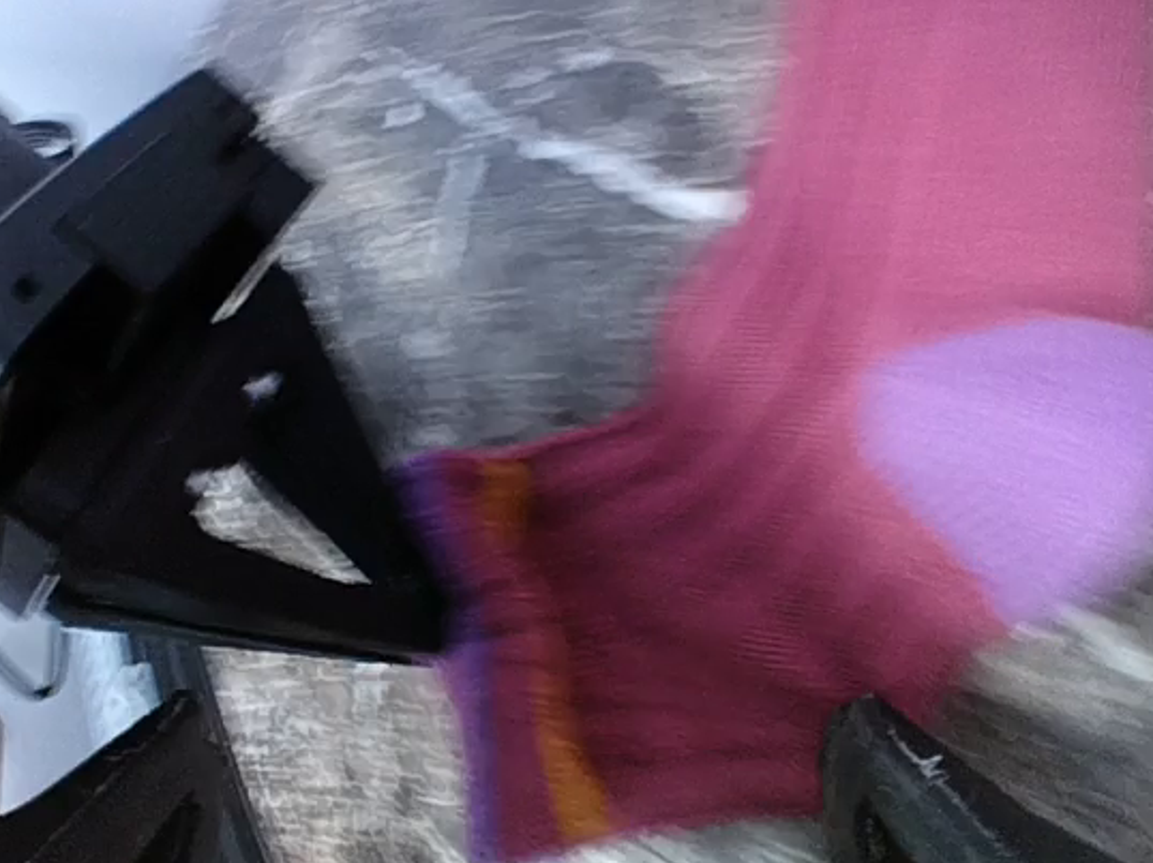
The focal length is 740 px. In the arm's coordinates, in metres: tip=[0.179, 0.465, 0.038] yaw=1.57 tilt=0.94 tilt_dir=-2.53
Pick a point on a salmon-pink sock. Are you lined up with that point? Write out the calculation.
Salmon-pink sock: at (903, 442)
Spot straight below the gripper: (645, 712)
Error right in the image ≈ 0.047 m
Error up in the image ≈ 0.042 m
Image right, in the arm's axes = (cos(yaw), sin(yaw)) = (cos(1.57), sin(1.57)) = (0.001, 1.000)
Image up, in the arm's axes = (-sin(yaw), cos(yaw)) = (-1.000, 0.001)
Move = error right × image right + error up × image up = 0.047 × (0.001, 1.000) + 0.042 × (-1.000, 0.001) = (-0.042, 0.047) m
Goal = tip + move = (0.179, 0.465) + (-0.042, 0.047) = (0.137, 0.512) m
Length of the move = √((-0.042)² + 0.047²) = 0.063 m
Lined up (within 0.02 m)? 0.063 ≥ 0.02, so no
